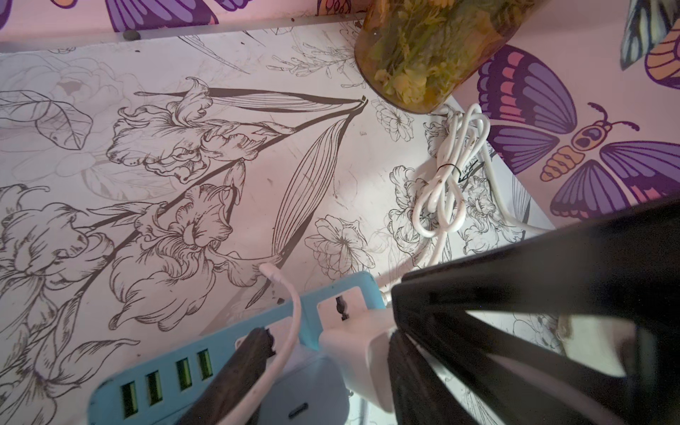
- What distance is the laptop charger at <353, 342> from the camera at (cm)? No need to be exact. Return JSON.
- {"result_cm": 11}
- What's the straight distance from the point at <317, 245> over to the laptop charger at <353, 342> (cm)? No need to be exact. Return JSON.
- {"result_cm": 10}
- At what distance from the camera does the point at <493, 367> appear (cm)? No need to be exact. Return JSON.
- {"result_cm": 7}
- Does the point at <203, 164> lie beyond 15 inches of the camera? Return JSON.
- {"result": false}
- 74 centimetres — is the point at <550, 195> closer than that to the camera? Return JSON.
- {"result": true}
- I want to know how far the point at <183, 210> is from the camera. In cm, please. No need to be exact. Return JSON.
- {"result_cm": 17}
